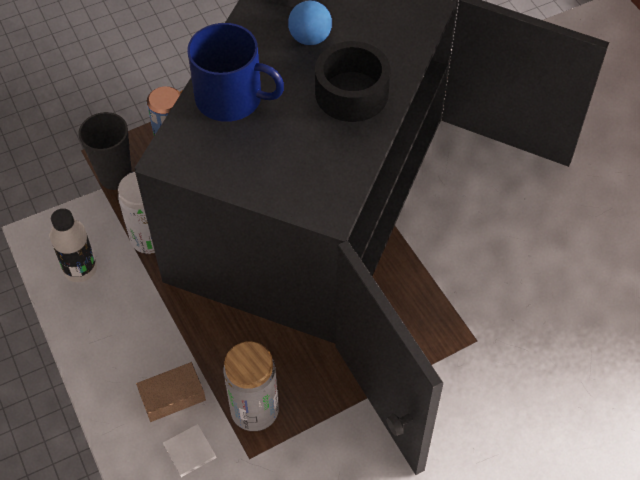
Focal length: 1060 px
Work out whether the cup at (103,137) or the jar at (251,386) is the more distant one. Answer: I'd go with the cup.
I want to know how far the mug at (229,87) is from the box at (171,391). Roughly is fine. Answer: The distance is about 0.4m.
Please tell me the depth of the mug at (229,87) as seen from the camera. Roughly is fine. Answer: That's 1.3m.
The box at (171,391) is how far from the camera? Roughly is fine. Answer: It's 1.4m away.
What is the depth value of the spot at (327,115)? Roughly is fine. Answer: Somewhere near 1.4m.
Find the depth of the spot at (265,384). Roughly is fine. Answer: 1.3m from the camera.
